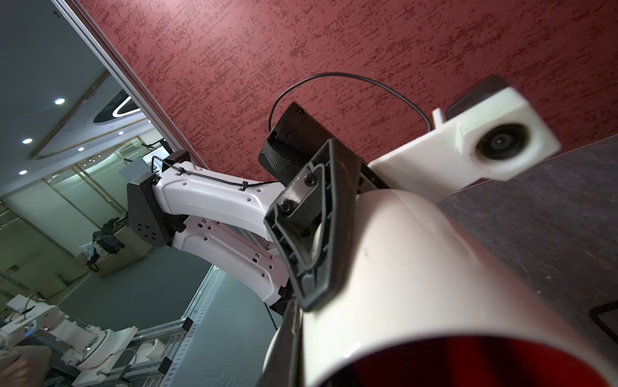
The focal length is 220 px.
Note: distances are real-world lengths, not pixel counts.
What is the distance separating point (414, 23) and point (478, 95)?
43.9 centimetres

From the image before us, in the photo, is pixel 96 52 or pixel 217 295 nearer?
pixel 96 52

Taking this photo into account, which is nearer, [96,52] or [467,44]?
[467,44]

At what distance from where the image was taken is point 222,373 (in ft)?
1.639

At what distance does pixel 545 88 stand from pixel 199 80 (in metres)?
0.788

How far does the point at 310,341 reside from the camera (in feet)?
0.218

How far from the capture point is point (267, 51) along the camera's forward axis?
48.9 cm

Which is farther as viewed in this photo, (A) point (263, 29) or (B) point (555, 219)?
(A) point (263, 29)

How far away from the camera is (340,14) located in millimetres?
441

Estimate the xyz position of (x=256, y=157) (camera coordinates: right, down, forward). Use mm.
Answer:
(-153, -97, 629)

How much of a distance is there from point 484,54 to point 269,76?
46.3 cm

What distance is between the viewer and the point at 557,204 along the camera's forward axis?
0.406 meters

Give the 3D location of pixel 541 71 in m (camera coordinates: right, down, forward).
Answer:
(0.482, -0.237, 0.453)

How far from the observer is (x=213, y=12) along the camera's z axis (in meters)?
0.465

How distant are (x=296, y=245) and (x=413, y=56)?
1.695 ft

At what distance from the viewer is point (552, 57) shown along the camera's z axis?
44.0 cm

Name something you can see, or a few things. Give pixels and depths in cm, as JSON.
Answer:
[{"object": "white mug", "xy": [418, 268], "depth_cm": 6.0}]

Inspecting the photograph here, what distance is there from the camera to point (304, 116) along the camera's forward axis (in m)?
0.203
